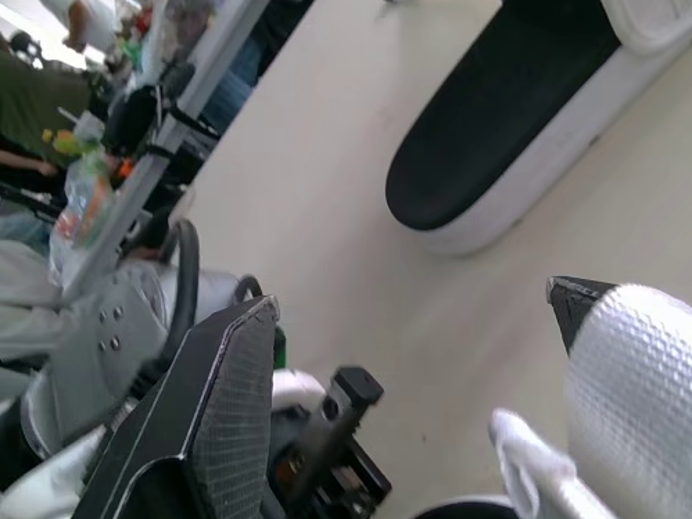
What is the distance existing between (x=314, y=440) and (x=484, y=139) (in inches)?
5.55

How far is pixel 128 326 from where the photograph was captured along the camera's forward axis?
201mm

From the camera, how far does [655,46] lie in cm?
19.2

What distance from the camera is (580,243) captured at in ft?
0.655

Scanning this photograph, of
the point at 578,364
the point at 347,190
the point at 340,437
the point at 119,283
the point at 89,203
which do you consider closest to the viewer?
the point at 578,364

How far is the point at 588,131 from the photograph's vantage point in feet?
0.682

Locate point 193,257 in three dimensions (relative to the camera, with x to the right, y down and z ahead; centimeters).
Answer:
(-5.2, -0.1, 18.8)

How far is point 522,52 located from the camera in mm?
230

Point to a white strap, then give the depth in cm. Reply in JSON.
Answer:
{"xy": [666, 401], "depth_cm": 6.5}

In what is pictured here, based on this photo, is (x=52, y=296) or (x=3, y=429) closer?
(x=3, y=429)

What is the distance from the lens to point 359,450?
0.192 meters

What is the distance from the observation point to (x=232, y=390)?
7.8 centimetres

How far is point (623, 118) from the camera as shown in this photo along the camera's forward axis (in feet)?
0.682

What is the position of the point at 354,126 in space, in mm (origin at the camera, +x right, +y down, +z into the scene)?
(6, -95, 392)

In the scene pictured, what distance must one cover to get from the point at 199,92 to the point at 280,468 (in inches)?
41.70

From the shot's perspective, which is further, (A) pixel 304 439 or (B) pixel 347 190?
(B) pixel 347 190

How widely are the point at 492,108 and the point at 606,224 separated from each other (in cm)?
7.1

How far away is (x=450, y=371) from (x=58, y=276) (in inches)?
48.55
